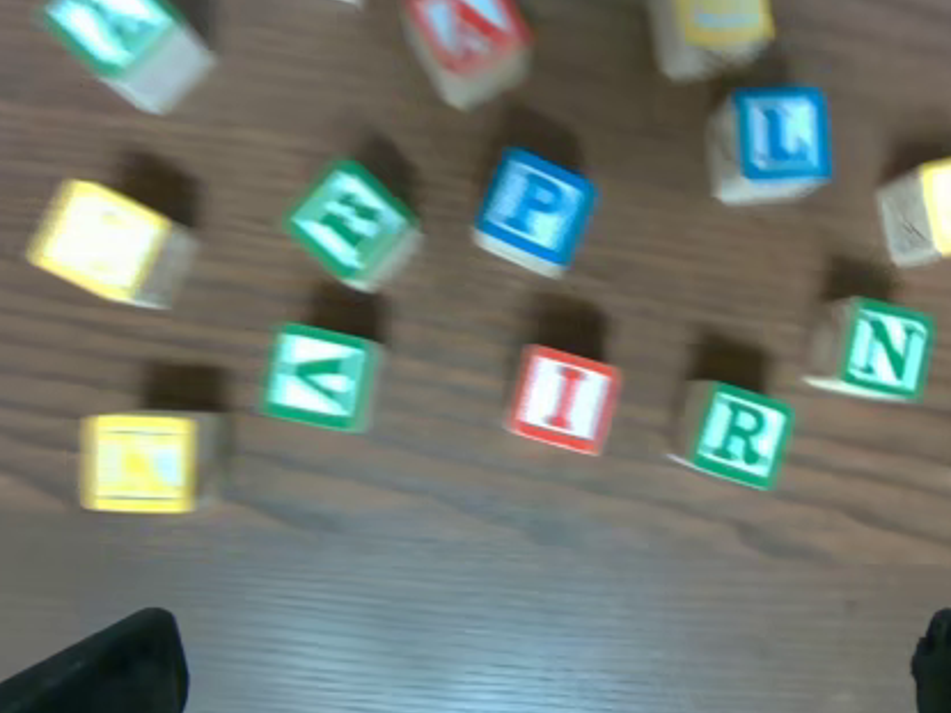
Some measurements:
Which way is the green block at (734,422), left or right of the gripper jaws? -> Right
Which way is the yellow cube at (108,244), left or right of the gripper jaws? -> Left
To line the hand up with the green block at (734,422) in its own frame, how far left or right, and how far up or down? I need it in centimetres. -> Right by 6.4 cm; down by 4.7 cm
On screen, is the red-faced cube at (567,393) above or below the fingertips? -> Above
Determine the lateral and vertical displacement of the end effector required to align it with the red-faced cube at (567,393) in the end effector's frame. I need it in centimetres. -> Right by 0.8 cm; down by 3.6 cm
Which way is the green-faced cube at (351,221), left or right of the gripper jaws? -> Left
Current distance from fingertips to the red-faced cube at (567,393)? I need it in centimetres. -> About 15.3 cm
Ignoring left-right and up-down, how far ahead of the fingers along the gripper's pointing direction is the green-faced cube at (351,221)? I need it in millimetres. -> About 167 mm
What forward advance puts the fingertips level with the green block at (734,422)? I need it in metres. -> About 0.149 m
